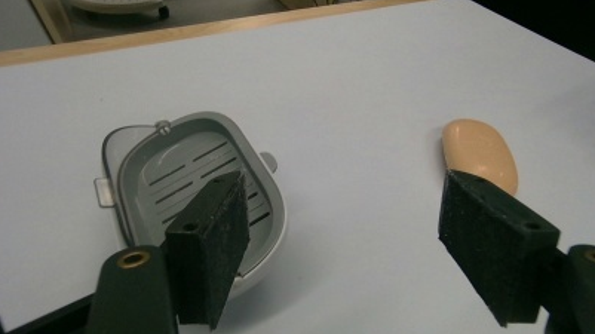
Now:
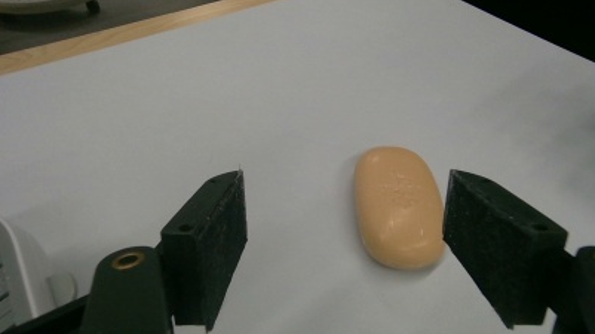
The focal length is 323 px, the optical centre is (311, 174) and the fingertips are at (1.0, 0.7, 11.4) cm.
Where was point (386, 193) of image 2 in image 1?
[471, 148]
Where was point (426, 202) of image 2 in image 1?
[503, 157]
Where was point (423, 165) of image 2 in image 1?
[497, 134]
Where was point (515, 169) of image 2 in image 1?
[572, 154]
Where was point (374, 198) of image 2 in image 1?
[462, 151]
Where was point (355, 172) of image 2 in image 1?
[442, 137]
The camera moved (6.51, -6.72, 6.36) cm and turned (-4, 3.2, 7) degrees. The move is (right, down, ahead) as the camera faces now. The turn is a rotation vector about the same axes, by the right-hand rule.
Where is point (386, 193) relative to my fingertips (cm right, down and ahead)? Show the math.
Match in image 1: (471, 148)
Lens distortion: small
Corrected for the turn = (471, 148) rotated by (4, -3.2, -7) degrees = (445, 108)
Disparity in y = 108 - 193 = -85 px
Pixels from centre = 108 - 174 = -66 px
Depth = (focal length * move down - pixels from centre * move ahead) / disparity = (323 * (-6.72) - (-66) * 6.36) / (-85) = (-2170.56 - (-419.76)) / (-85) = -1750.8 / (-85) = 20.6 cm
Right of the camera = (x - centre x) * depth / focal length = (386 - 311) * 20.6 / 323 = 4.8 cm
Down from the camera = (y - centre y) * depth / focal length = (193 - 174) * 20.6 / 323 = 1.2 cm
Offset = (right, down, depth) - fingertips = (4.8, 1.2, 20.6) - (1.0, 0.7, 11.4) = (3.8, 0.5, 9.2) cm
If I closed now, would that point be between the fingertips? no
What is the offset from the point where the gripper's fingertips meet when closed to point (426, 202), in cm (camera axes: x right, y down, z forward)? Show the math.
Match in image 1: (503, 157)
Lens distortion: small
Corrected for the turn = (503, 157) rotated by (4, -3.2, -7) degrees = (476, 113)
Disparity in y = 113 - 202 = -89 px
Pixels from centre = 113 - 174 = -61 px
Depth = (focal length * move down - pixels from centre * move ahead) / disparity = (323 * (-6.72) - (-61) * 6.36) / (-89) = (-2170.56 - (-387.96)) / (-89) = -1782.6 / (-89) = 20.0 cm
Right of the camera = (x - centre x) * depth / focal length = (426 - 311) * 20.0 / 323 = 7.1 cm
Down from the camera = (y - centre y) * depth / focal length = (202 - 174) * 20.0 / 323 = 1.7 cm
Offset = (right, down, depth) - fingertips = (7.1, 1.7, 20.0) - (1.0, 0.7, 11.4) = (6.1, 1.0, 8.6) cm
If I closed now, would that point be between the fingertips? no
